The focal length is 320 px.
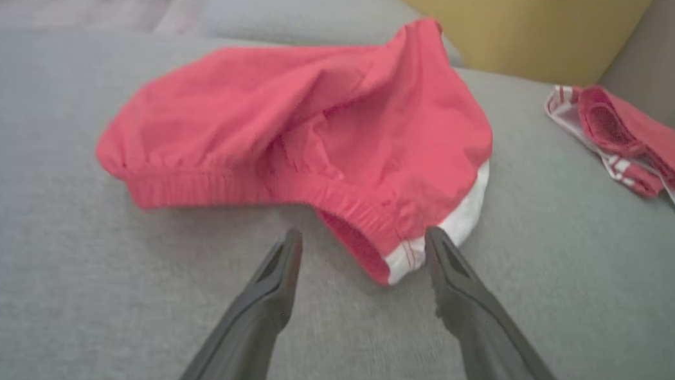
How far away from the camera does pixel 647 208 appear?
270 mm

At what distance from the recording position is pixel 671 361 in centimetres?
18.0

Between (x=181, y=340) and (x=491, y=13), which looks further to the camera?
(x=491, y=13)

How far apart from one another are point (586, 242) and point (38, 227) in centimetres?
34.9

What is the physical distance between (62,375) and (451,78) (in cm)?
31.6

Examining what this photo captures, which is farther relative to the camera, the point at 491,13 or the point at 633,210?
the point at 491,13

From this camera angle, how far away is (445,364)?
0.502 feet

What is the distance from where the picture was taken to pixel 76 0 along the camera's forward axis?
148.1cm

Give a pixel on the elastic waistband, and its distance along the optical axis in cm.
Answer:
(232, 188), 15.6 cm

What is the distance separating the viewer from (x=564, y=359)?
6.55 inches

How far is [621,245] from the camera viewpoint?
23.0cm

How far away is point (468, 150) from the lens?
9.05 inches

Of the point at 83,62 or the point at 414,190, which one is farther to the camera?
the point at 83,62

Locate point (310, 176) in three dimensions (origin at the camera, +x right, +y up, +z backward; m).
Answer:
(-0.014, 0.007, -0.171)

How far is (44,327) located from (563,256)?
29.8 cm

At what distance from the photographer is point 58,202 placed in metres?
0.174

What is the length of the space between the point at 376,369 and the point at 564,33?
75.9 cm

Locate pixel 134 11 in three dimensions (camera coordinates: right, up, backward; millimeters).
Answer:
(-918, 811, -1507)
